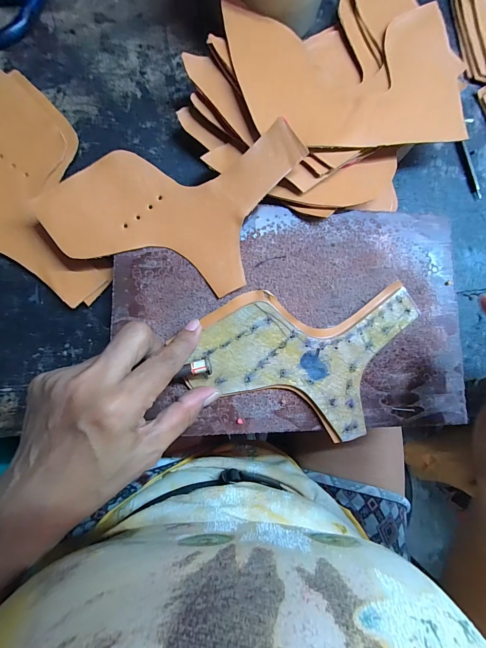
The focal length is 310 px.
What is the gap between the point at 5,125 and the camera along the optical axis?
0.244 meters

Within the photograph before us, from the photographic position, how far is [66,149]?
0.814ft

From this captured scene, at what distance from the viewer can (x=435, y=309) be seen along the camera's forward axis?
26.0cm

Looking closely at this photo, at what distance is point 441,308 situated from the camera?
0.261 m

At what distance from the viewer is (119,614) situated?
0.425 ft

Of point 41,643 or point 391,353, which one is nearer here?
point 41,643

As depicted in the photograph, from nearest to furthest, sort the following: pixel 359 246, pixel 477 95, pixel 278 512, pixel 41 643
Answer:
pixel 41 643, pixel 278 512, pixel 359 246, pixel 477 95

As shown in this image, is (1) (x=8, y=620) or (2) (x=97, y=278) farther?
(2) (x=97, y=278)

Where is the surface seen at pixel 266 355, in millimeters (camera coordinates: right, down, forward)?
(18, 23, 232)

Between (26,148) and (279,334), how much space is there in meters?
0.249

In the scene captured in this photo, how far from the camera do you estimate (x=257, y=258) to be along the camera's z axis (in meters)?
0.245

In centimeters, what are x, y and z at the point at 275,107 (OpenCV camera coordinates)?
(2.5, -16.7, 23.5)

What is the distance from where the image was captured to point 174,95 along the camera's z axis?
0.903 feet

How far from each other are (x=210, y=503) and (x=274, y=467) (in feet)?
0.330

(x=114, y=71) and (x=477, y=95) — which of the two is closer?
(x=114, y=71)

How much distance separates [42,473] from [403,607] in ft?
0.604

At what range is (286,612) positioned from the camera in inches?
5.25

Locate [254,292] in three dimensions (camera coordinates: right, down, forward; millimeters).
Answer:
(9, -24, 234)

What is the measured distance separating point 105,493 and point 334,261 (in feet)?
0.733

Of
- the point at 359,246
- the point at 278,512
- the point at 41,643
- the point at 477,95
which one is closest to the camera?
the point at 41,643

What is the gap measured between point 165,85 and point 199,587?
0.363m

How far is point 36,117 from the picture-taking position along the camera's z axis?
0.808 ft

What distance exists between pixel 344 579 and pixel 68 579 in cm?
13.0
